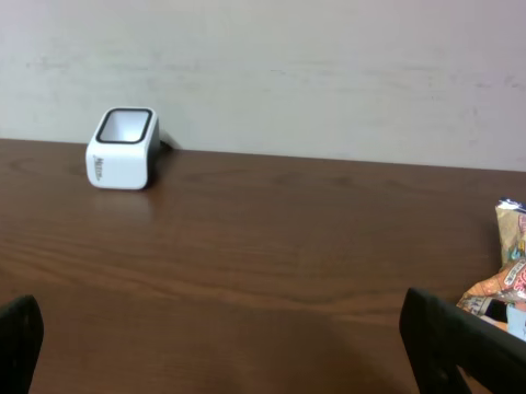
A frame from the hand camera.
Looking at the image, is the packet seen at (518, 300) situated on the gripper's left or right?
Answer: Aligning the TCP with the packet seen at (518, 300) requires a shift to the right.
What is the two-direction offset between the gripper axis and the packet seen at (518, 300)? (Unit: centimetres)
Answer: In the end effector's frame, pointing the fingers straight at the packet seen at (518, 300) calls for a shift of 23.5 cm right and 11.6 cm down.
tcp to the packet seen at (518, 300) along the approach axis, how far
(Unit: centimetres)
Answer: The gripper's remaining advance to be level with the packet seen at (518, 300) is 14.5 cm.
